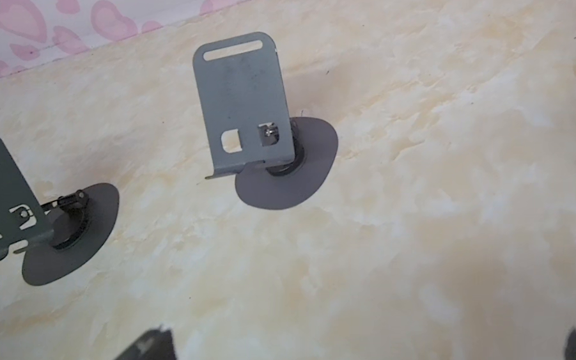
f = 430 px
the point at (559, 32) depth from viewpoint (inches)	11.6
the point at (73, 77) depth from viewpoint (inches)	23.1
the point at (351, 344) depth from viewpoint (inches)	9.7
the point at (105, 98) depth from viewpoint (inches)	20.5
